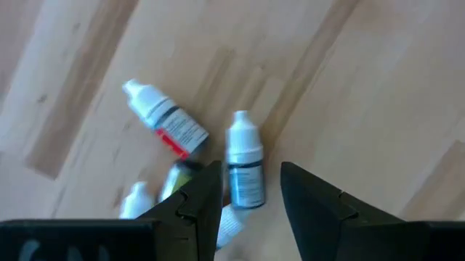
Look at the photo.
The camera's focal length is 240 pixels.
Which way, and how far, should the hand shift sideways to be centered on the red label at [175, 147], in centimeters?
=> The off-center distance of the red label at [175, 147] from the gripper centerline is 3.8 centimeters to the left.
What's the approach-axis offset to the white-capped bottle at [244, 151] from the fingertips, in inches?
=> Looking down the gripper's axis, the fingertips are behind the white-capped bottle at [244, 151] by 0.3 inches.
